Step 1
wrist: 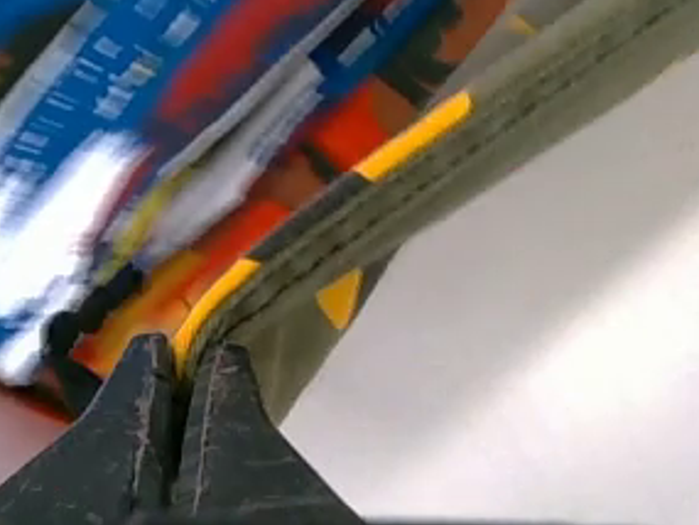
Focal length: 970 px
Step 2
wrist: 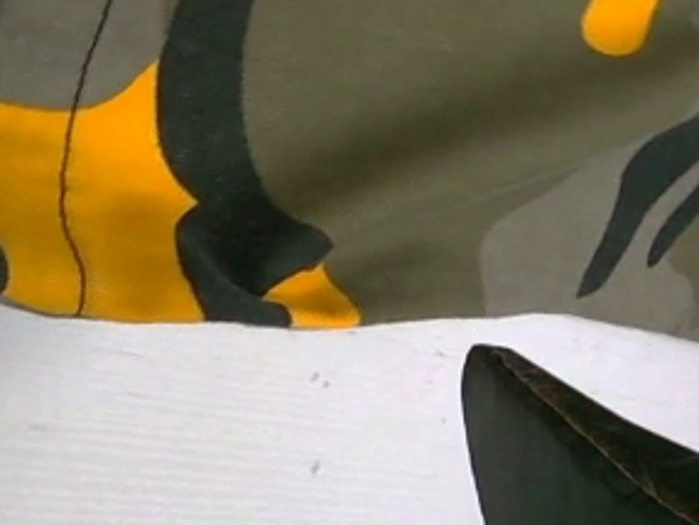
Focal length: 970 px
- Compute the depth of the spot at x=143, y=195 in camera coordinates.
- Roughly 19.9 cm
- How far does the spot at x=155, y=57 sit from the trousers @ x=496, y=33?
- Roughly 8.7 cm
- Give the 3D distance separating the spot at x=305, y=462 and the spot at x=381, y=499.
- Roughly 3.8 cm
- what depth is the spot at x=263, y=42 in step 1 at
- Roughly 29.8 cm
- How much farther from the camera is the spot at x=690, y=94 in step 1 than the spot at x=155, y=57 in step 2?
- 13.1 cm
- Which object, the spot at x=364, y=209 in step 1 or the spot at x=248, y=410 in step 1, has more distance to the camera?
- The spot at x=364, y=209 in step 1
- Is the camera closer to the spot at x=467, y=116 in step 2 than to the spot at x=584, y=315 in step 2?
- Yes
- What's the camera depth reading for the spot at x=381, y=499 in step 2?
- Roughly 31.0 cm
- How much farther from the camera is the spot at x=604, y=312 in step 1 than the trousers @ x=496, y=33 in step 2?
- 10.2 cm
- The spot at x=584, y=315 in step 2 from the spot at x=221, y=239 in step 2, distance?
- Roughly 14.3 cm
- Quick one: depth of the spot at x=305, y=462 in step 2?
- Roughly 28.5 cm
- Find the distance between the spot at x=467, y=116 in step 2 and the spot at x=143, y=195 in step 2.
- Roughly 8.5 cm
